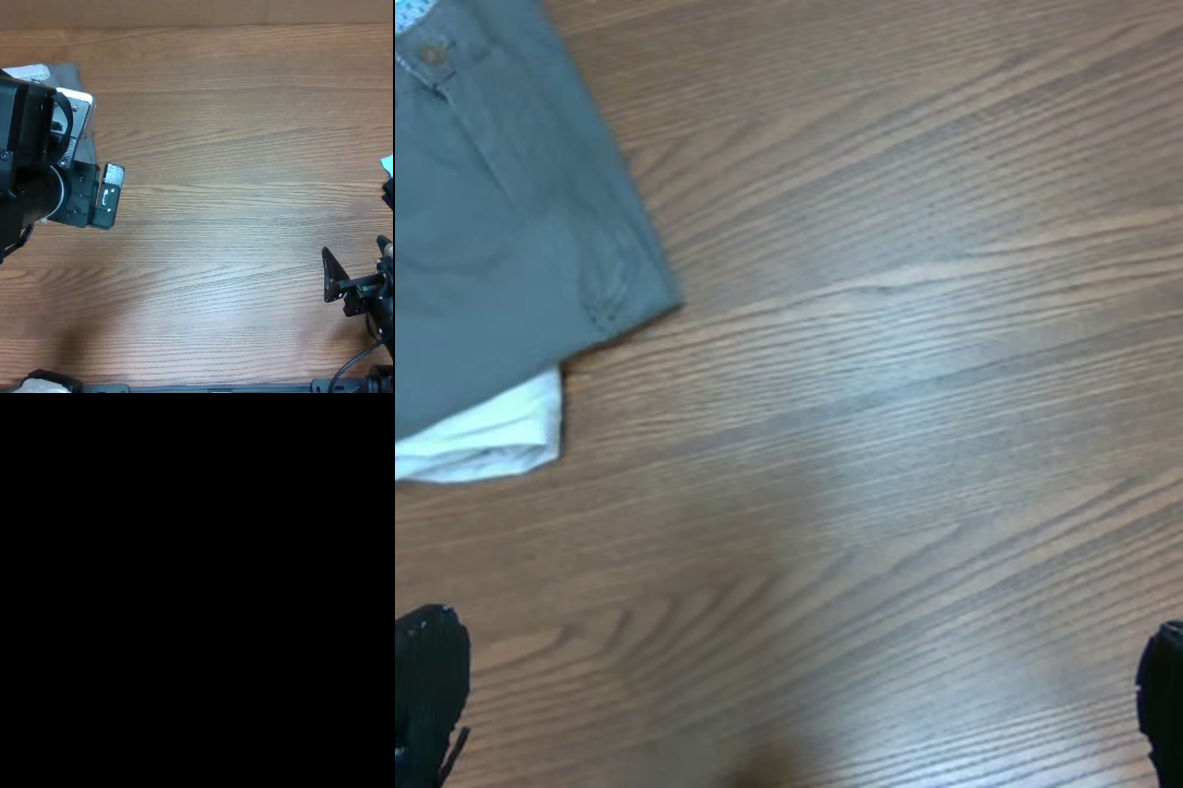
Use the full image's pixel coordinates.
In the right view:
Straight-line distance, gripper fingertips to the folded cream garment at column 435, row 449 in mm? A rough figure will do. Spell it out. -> three hundred sixty-nine millimetres
